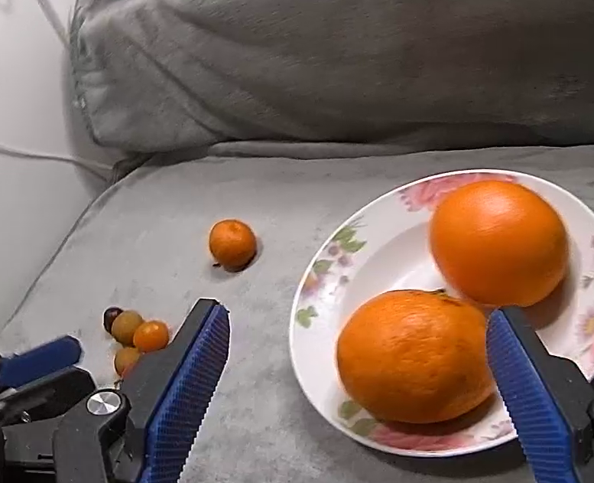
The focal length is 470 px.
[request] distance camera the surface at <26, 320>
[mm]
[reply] About 455 mm.
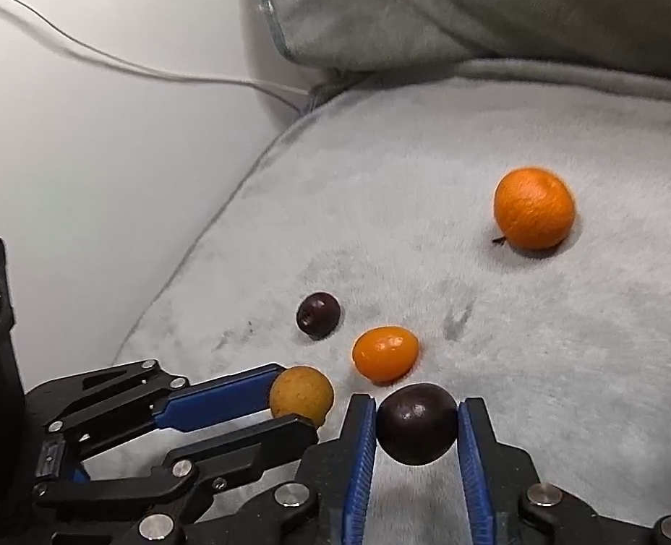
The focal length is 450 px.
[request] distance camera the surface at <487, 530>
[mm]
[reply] About 67 mm.
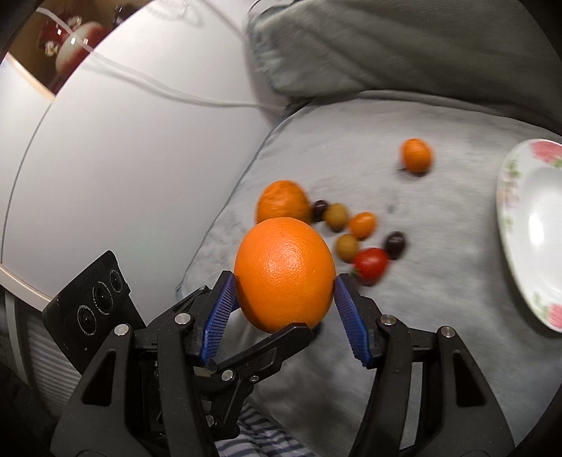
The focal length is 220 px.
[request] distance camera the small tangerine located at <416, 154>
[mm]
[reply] About 180 mm.
